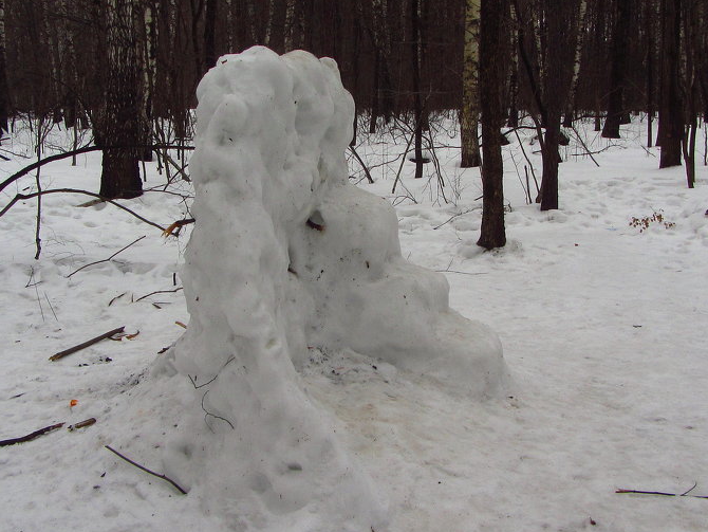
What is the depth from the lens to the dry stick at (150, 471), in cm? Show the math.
Edges: (104, 445), (187, 494)
True size parallel to the image plane ≈ 38.8 cm
Apparent size = √((187 - 104)² + (494 - 445)²) = 96 px
Focal length ≈ 670 px
Depth = focal length · true size / apparent size = 670 · 38.8 / 96 = 270.8 cm
